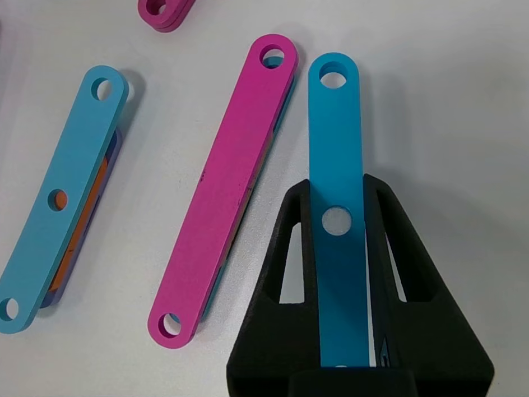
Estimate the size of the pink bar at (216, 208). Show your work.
Real span ~ 13.0 cm
Edge pixels: (164, 346), (282, 36)
Span in the image = sqrt((282 - 164)**2 + (346 - 36)**2) = 332 px
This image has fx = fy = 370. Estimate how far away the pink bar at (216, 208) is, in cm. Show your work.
Depth = focal length * real span / span in the image = 370 * 13.0 / 332 = 14.5 cm
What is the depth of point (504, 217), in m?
0.136
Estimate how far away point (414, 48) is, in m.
0.144
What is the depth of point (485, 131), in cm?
13.8
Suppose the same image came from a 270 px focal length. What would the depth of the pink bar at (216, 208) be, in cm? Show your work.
Depth = focal length * real span / span in the image = 270 * 13.0 / 332 = 10.6 cm
